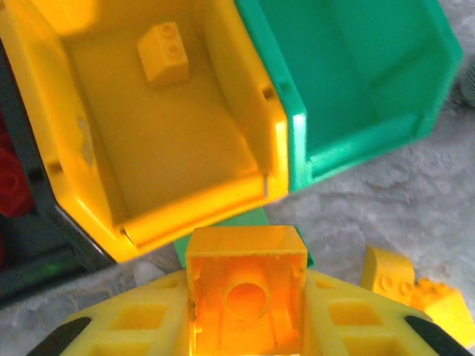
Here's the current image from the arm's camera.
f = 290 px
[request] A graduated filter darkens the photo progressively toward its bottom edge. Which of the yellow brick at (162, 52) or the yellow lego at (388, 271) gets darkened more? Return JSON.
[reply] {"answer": "the yellow lego"}
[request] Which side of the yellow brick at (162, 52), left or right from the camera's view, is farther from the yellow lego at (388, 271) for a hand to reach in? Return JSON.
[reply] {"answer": "left"}
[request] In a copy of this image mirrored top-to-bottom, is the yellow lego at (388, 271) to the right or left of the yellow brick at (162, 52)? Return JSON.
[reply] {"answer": "right"}
